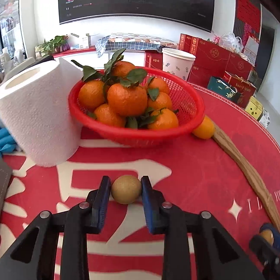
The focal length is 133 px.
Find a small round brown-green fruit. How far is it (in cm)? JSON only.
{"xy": [126, 191], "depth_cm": 10.1}
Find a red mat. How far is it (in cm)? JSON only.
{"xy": [193, 172], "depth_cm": 13.5}
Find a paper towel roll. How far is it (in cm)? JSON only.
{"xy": [38, 112], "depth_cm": 8.8}
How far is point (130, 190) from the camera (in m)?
0.10
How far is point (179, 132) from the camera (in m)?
0.10
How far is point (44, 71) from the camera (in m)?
0.08
